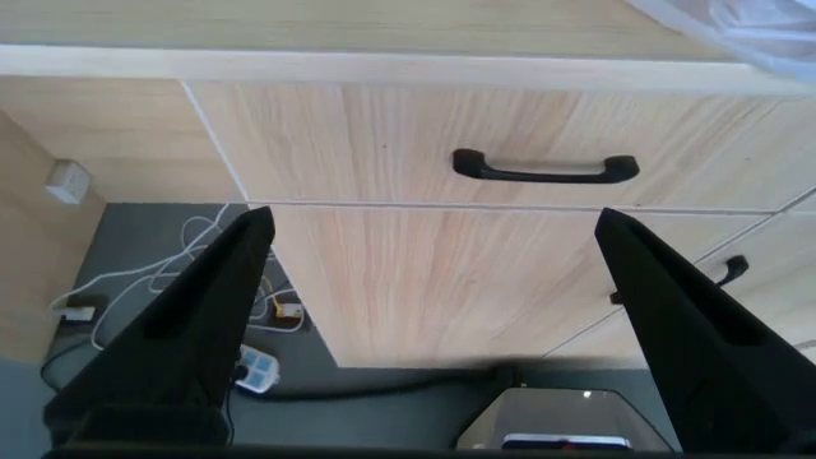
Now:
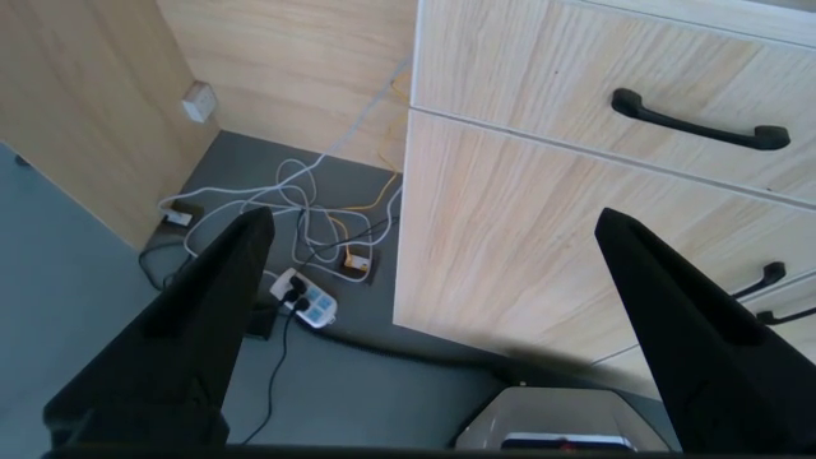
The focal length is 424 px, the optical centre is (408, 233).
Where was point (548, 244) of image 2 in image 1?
[454, 282]
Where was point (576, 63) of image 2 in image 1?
[400, 136]
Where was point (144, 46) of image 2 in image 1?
out of view
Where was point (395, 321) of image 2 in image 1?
[340, 365]
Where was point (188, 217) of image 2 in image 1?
[90, 310]
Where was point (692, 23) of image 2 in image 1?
[502, 84]
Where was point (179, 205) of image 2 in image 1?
[77, 300]
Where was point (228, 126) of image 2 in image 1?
[115, 198]
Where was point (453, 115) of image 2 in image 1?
[297, 200]
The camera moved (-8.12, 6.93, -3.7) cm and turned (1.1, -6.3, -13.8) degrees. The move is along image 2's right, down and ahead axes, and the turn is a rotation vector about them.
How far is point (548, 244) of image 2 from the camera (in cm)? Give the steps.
Match in image 1: (454, 282)
Lens distortion: small
Without the rotation = (454, 282) rotated by (-1.1, 6.3, 13.8) degrees = (487, 306)
Parallax in y = 306 - 244 = 62 px
Pixels from centre = 306 - 233 = 73 px
Depth = (focal length × move down - pixels from centre × move ahead) / parallax = (424 × 6.93 - 73 × (-3.7)) / 62 = (2938.32 - (-270.1)) / 62 = 3208.42 / 62 = 51.7 cm
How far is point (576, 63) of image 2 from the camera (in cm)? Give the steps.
Match in image 1: (400, 136)
Lens distortion: small
Without the rotation = (400, 136) rotated by (-1.1, 6.3, 13.8) degrees = (469, 150)
Parallax in x = 469 - 576 = -107 px
Pixels from centre = 469 - 408 = 61 px
Depth = (focal length × move right - pixels from centre × move ahead) / parallax = (424 × (-8.12) - 61 × (-3.7)) / (-107) = (-3442.88 - (-225.7)) / (-107) = -3217.18 / (-107) = 30.1 cm
